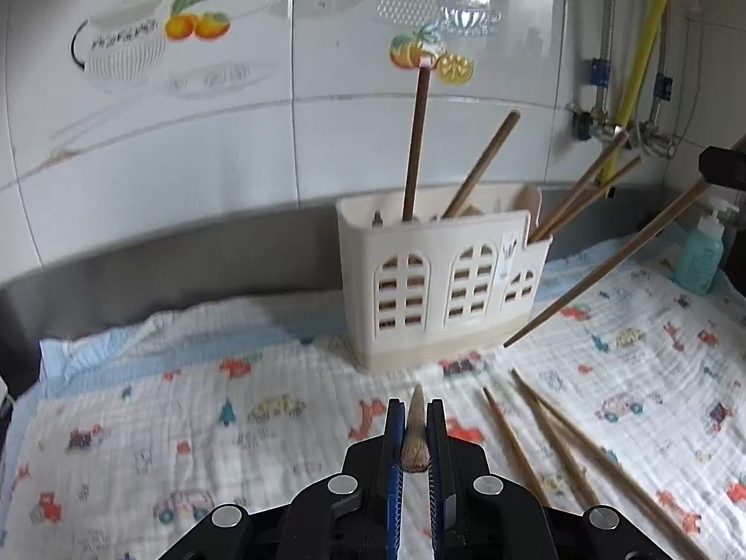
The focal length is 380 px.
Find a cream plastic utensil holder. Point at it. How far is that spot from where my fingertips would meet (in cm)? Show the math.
Where the fingertips would meet: at (417, 413), depth ≈ 13.1 cm
Cream plastic utensil holder: at (431, 288), depth ≈ 30.2 cm
Forward = object depth - fingertip depth = 30.2 - 13.1 = 17.1 cm
Right of the fingertips ≈ 1.1 cm
Down from the fingertips ≈ -5.6 cm
Distance = √(forward² + right² + down²) = √(17.1² + 1.1² + (-5.6)²) = 18.0 cm
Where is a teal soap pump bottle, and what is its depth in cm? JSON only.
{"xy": [702, 250], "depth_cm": 45.4}
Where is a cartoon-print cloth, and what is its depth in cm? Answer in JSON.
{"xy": [154, 423], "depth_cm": 26.1}
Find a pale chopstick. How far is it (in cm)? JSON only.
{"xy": [512, 117], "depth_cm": 22.4}
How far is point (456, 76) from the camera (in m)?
0.358
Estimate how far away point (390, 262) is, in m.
0.273
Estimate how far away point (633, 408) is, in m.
0.305
